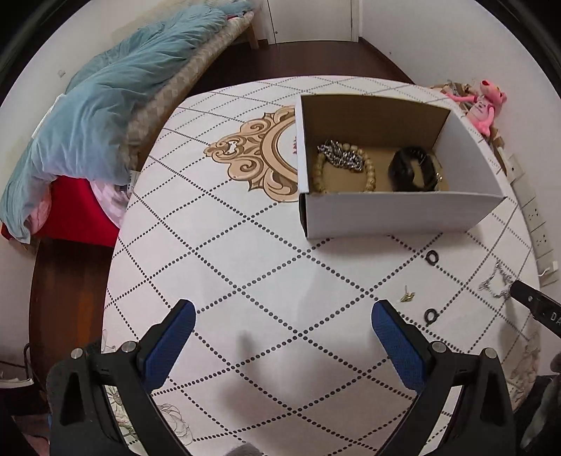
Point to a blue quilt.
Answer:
[116,95]

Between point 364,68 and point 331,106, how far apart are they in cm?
158.9

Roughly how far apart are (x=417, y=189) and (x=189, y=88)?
71.0cm

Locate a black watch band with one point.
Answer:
(410, 168)

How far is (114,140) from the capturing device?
264 millimetres

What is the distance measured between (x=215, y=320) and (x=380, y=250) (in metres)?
0.155

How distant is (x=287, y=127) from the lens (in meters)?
0.250

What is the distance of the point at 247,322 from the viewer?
0.540ft

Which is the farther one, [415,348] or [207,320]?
[207,320]

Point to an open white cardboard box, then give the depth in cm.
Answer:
(393, 214), 14.1 cm

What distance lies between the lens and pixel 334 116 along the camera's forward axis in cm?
18.9

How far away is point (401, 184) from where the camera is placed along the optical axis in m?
0.178

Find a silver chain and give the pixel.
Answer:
[338,156]

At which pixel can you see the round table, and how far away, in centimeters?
(228, 246), 19.4 centimeters

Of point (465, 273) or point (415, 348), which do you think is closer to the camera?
point (415, 348)

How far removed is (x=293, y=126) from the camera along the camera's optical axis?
0.250m

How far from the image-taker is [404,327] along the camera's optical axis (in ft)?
0.260

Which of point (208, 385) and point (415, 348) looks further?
point (208, 385)

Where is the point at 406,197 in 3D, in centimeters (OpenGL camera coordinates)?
(7.9, 2.6, -11.8)

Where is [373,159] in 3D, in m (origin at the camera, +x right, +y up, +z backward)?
(0.101, 0.087, -0.211)

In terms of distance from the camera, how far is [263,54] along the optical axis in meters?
1.404

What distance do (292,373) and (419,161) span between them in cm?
25.1

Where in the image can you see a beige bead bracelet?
(370, 174)
